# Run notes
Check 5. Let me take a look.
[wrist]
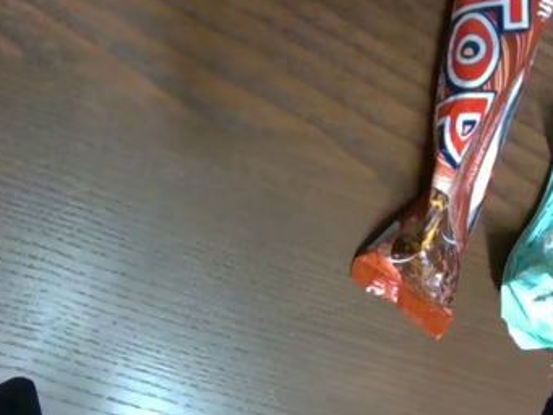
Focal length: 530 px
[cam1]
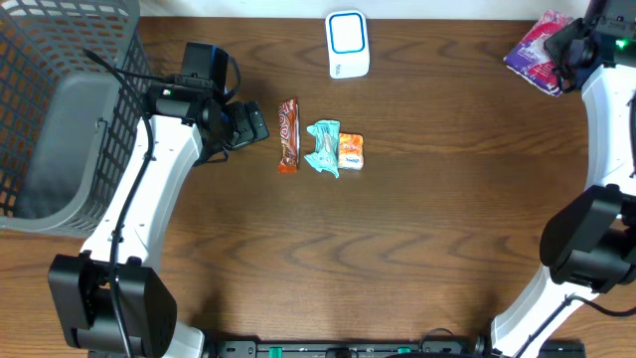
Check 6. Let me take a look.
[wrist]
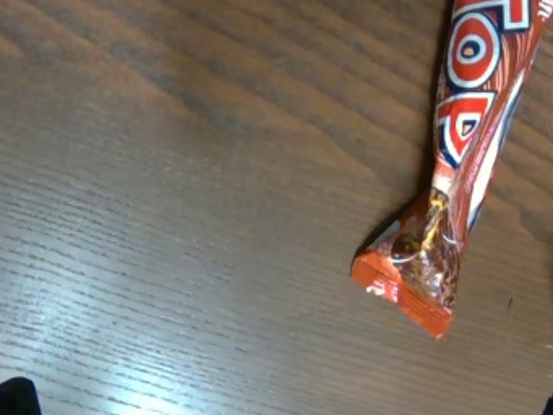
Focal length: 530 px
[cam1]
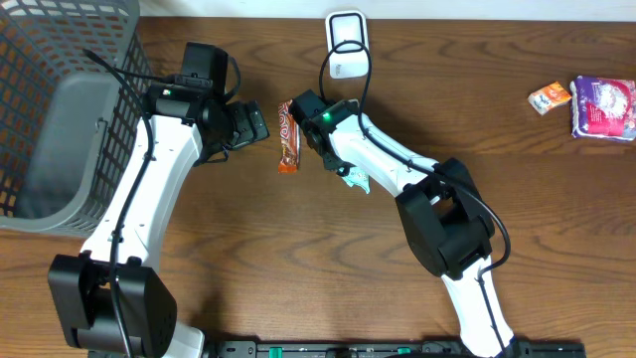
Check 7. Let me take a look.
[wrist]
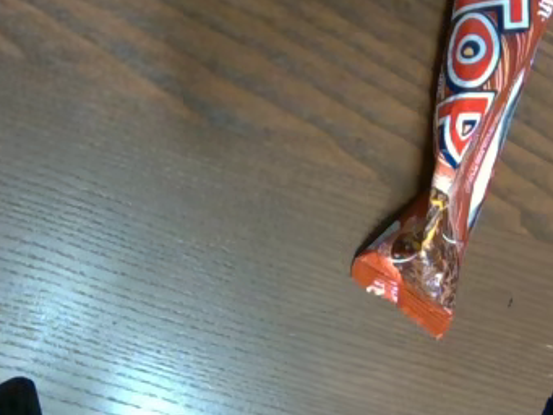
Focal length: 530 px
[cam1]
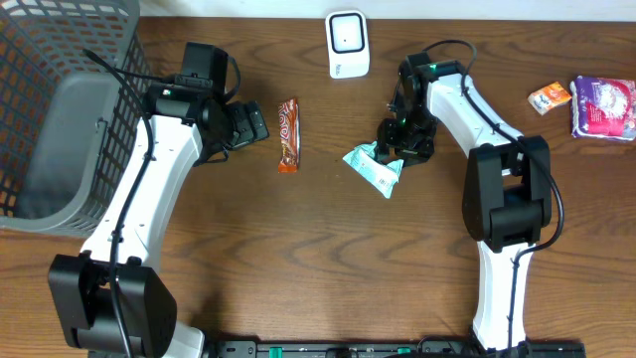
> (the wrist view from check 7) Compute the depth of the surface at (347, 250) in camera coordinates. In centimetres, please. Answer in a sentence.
The estimated depth of the surface at (347, 250) from the camera is 25.5 cm.
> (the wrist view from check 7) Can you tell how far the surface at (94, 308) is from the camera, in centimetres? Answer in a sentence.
By my estimate, the surface at (94, 308) is 24.1 cm from the camera.
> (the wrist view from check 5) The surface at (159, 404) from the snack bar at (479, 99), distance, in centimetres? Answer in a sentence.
Going straight from the surface at (159, 404) to the snack bar at (479, 99) covers 20.3 cm.
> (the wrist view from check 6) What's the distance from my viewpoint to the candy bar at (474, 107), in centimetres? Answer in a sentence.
The distance from the camera to the candy bar at (474, 107) is 21.6 cm.
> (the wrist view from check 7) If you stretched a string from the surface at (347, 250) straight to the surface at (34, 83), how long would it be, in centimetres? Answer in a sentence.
distance from the surface at (347, 250) to the surface at (34, 83) is roughly 15.6 cm
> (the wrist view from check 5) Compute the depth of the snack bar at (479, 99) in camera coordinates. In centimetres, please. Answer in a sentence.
The snack bar at (479, 99) sits 21.6 cm from the camera.
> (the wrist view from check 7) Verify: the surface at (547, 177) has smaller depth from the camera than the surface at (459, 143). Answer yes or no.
no
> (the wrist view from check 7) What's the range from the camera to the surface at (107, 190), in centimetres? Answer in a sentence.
The surface at (107, 190) lies at roughly 23.3 cm from the camera.
